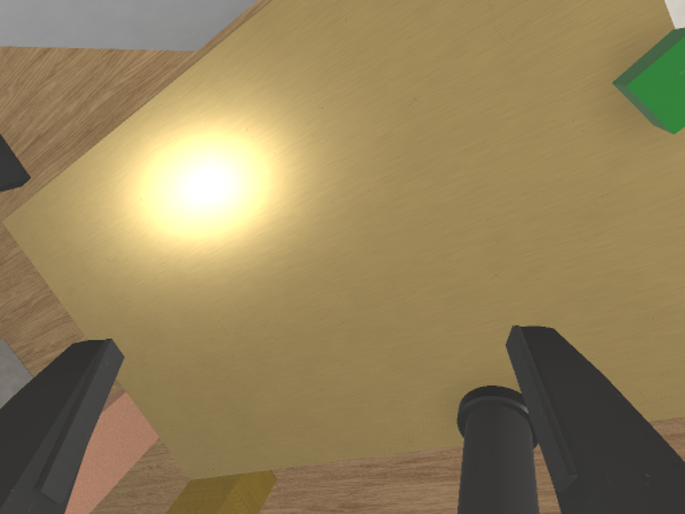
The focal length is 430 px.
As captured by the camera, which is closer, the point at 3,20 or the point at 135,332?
the point at 135,332

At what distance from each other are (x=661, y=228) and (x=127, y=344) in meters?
0.71

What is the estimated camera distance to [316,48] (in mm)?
401

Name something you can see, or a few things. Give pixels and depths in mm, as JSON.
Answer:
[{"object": "cube", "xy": [658, 83], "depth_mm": 289}]

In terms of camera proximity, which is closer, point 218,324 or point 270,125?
point 270,125

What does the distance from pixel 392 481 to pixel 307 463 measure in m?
0.24

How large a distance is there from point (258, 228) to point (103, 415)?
1821 mm

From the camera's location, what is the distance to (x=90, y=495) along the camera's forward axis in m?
1.73

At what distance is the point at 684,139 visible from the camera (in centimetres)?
33.6

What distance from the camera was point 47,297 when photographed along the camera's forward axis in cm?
196.9

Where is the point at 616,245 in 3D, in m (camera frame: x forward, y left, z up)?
(0.383, -0.246, 0.010)

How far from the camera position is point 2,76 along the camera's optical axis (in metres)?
1.53

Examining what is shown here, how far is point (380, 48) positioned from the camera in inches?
15.08

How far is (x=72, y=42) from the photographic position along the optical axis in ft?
2.85

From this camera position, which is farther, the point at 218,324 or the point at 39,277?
the point at 39,277

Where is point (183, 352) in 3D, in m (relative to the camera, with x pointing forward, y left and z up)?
(0.640, 0.238, -0.143)

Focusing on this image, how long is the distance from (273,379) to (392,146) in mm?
365

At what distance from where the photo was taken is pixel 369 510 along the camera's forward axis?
0.77 m
